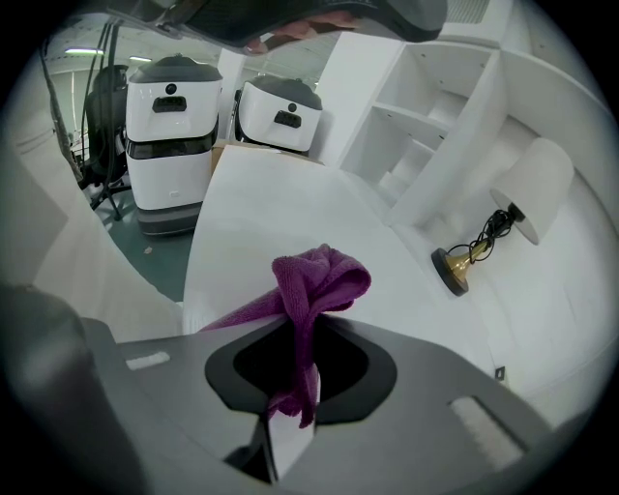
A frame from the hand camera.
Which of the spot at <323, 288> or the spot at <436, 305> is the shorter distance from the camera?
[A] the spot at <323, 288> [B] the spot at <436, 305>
A
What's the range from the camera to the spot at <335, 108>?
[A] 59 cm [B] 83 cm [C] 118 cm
B
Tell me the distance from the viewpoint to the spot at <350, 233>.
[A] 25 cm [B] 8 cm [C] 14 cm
A
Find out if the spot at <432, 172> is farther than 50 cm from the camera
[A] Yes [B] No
B
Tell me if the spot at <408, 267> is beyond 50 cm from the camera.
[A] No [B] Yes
A
